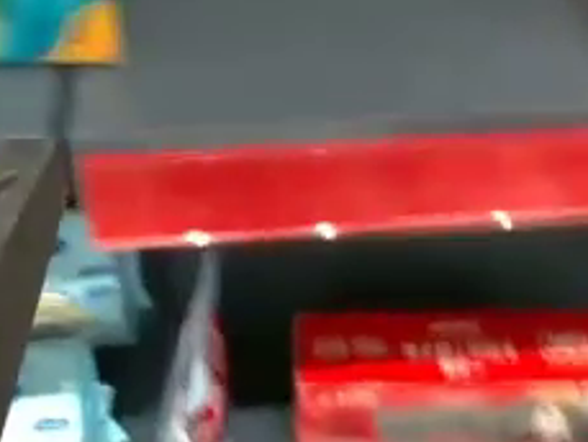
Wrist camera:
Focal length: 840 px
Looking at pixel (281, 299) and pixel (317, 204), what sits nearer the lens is pixel (317, 204).
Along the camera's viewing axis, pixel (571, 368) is 62 cm out.
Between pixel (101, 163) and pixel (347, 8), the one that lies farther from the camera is pixel (347, 8).
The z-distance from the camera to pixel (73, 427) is 60 cm.
